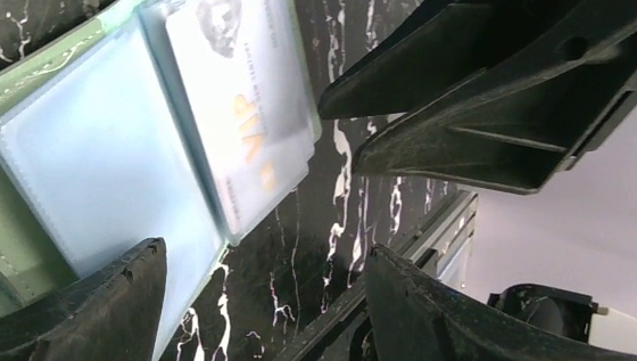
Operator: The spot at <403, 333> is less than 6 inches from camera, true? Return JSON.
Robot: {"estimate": true}
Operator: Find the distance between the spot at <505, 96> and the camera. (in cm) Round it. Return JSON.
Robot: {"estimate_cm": 18}
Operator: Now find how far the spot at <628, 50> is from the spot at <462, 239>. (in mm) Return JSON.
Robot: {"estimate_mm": 516}
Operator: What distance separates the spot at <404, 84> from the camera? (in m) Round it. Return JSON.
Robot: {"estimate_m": 0.22}
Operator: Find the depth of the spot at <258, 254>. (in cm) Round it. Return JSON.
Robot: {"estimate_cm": 23}
